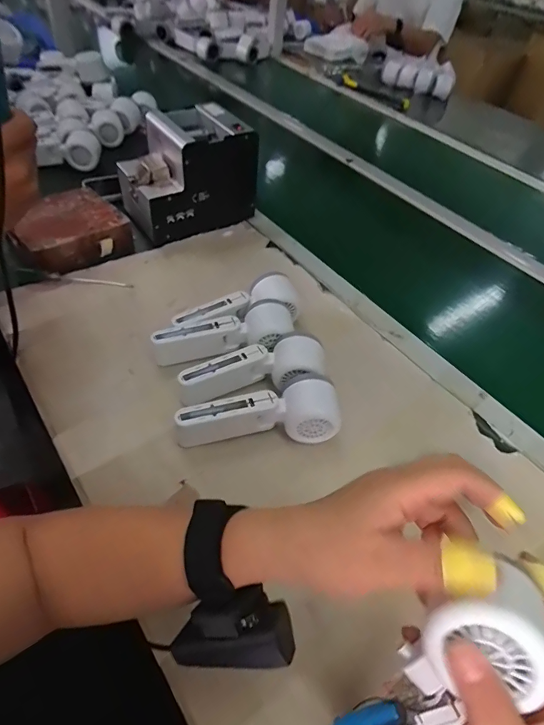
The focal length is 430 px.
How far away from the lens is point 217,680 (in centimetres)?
31.9

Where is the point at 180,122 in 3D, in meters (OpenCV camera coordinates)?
(-0.138, -0.360, 0.649)

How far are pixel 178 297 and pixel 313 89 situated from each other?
1344mm

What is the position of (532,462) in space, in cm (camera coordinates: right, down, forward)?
(28.1, 10.8, 46.7)

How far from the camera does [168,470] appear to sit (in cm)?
42.9

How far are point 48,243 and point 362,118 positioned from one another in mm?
1635

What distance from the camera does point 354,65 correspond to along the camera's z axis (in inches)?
52.94

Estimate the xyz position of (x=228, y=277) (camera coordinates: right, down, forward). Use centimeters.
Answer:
(-6.1, -12.0, 60.9)

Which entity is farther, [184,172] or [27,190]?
[184,172]

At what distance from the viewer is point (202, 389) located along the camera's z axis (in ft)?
1.512

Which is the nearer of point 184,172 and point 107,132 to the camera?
point 184,172

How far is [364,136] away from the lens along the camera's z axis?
1.877 m

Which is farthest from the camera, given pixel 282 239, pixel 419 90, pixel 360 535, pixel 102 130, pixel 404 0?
pixel 404 0

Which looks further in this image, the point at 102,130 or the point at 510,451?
the point at 102,130

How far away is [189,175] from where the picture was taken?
1.955ft

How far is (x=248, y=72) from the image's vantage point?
51.14 inches

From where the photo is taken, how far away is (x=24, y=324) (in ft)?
1.677

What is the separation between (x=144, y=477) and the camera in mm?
422

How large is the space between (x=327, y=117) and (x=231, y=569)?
183.1cm

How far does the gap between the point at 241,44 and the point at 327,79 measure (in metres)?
0.272

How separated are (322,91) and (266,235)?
117.1cm

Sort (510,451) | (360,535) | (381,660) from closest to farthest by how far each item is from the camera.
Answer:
(360,535) → (381,660) → (510,451)

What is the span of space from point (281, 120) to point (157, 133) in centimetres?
116.4
